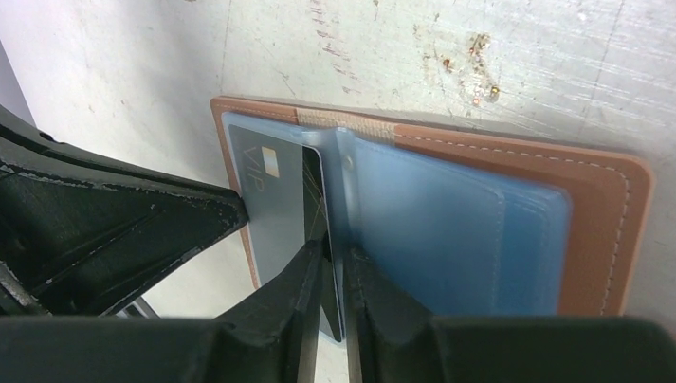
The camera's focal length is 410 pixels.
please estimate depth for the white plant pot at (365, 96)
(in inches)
I can't answer that: there isn't a white plant pot in the photo.
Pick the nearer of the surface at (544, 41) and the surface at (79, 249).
The surface at (544, 41)
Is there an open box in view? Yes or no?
No
